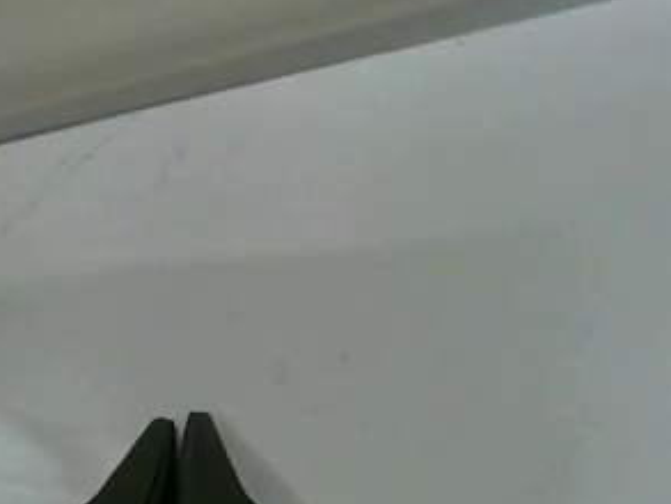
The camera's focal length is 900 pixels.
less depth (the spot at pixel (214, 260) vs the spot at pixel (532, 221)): the spot at pixel (532, 221)
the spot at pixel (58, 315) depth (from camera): 658 mm
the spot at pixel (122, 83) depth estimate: 725 mm
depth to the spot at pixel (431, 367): 489 mm
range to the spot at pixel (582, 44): 519 mm
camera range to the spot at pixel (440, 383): 482 mm
